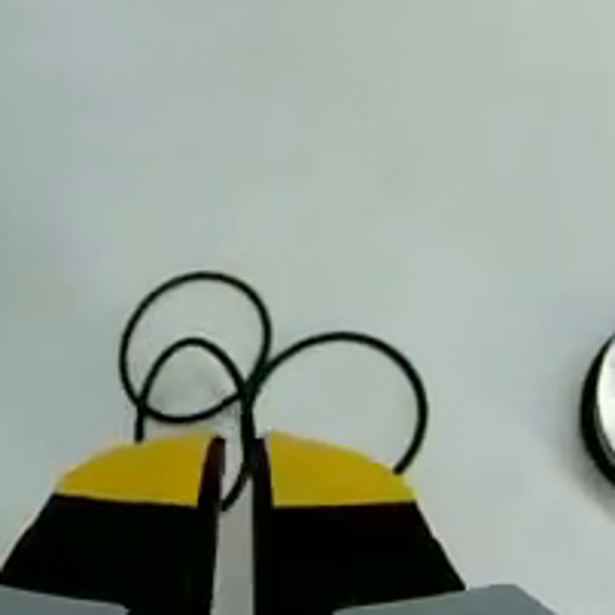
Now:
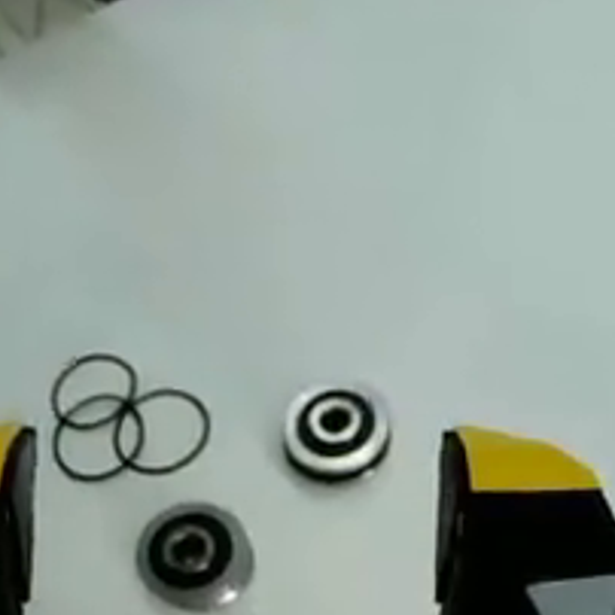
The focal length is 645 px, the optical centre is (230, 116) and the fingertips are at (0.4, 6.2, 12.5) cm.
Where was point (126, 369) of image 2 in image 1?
[250, 299]
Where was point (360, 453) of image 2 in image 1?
out of view
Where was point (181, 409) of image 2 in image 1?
[369, 367]
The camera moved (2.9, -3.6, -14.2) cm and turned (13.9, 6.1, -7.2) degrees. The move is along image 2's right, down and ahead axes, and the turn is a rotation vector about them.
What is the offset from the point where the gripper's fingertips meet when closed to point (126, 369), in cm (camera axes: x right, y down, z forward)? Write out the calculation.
Same point in image 1: (250, 299)
Lens distortion: too large to triangulate
Depth ≈ 29.1 cm
Right of the camera ≈ -5.0 cm
Down from the camera ≈ 12.2 cm
From the fingertips = (right, down, depth) - fingertips = (-5.0, 12.2, 29.1) - (0.4, 6.2, 12.5) = (-5.4, 6.0, 16.6) cm
Between the fingers? no
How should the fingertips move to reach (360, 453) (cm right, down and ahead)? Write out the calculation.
Same point in image 1: out of view, so can't triangulate
Depth ≈ 21.5 cm
Right of the camera ≈ 4.9 cm
Down from the camera ≈ 12.6 cm
From the fingertips = (right, down, depth) - fingertips = (4.9, 12.6, 21.5) - (0.4, 6.2, 12.5) = (4.5, 6.4, 9.0) cm
Between the fingers? no
